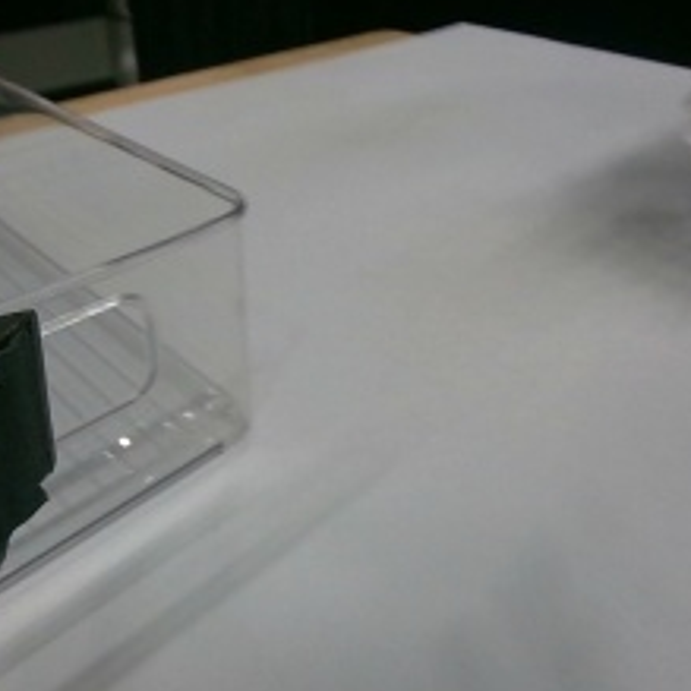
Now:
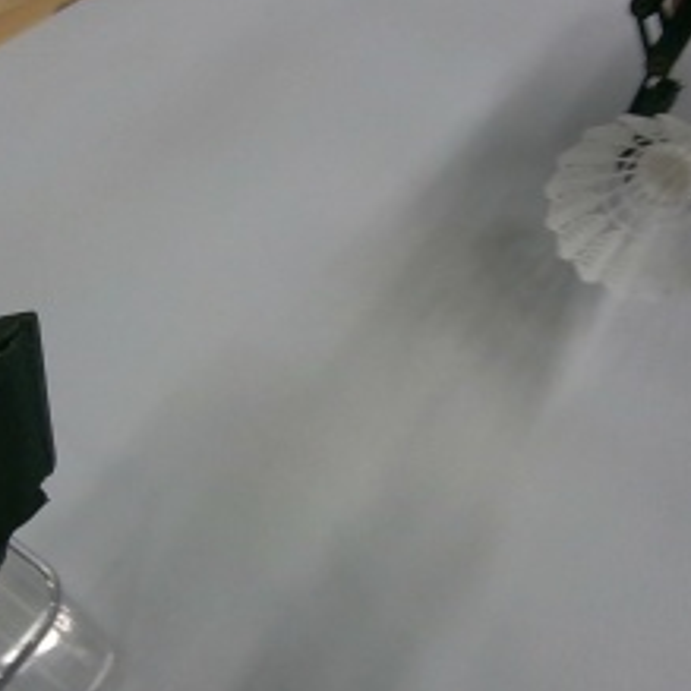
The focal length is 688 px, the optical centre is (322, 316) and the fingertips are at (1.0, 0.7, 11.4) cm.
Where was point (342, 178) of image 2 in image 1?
[494, 169]
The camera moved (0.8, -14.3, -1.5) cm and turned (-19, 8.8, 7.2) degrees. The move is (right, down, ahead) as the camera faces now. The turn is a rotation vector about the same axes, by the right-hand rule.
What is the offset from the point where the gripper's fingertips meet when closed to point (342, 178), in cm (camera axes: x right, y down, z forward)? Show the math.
Match in image 1: (494, 169)
Lens distortion: small
With the camera's turn undone = (494, 169) rotated by (19, -8.8, -7.2) degrees = (363, -108)
Parallax in y = -108 − 178 = -286 px
Pixels from centre = -108 − 316 = -424 px
Depth = (focal length × move down − pixels from centre × move ahead) ÷ parallax = (688 × (-14.3) − (-424) × (-1.5)) ÷ (-286) = (-9838.4 − 636) ÷ (-286) = -10474.4 ÷ (-286) = 36.6 cm
Right of the camera = (x − centre x) × depth ÷ focal length = (342 − 322) × 36.6 ÷ 688 = 1.1 cm
Down from the camera = (y − centre y) × depth ÷ focal length = (178 − 316) × 36.6 ÷ 688 = -7.3 cm
From the fingertips = (right, down, depth) − fingertips = (1.1, -7.3, 36.6) − (1.0, 0.7, 11.4) = (0.1, -8.0, 25.2) cm
Between the fingers? no
